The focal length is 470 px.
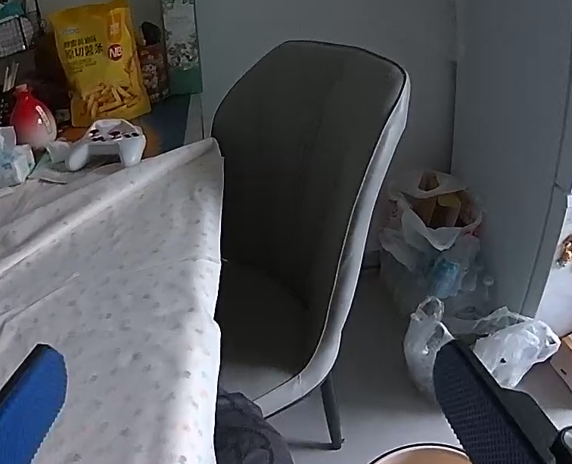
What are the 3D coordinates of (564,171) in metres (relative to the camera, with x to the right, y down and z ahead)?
(0.617, -0.126, 0.886)

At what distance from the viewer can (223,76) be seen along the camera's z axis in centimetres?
119.3

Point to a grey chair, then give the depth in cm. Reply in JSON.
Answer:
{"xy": [301, 208], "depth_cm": 85.0}

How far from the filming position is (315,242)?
2.586 ft

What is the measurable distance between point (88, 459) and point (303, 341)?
526mm

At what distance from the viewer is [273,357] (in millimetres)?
787

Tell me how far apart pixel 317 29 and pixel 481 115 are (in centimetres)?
50.6

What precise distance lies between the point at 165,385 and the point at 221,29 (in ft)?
3.269

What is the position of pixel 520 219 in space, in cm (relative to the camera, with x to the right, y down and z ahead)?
(60.1, -2.6, 108.2)

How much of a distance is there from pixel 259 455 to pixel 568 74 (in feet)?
2.944

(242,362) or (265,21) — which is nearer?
(242,362)

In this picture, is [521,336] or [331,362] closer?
[331,362]

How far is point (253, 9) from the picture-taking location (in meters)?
1.110

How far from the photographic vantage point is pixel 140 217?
0.634 metres

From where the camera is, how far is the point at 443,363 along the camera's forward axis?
11.0 cm

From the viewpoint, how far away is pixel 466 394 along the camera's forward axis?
0.097 metres

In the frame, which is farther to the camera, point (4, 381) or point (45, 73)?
point (45, 73)

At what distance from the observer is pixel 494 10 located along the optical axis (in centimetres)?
96.8
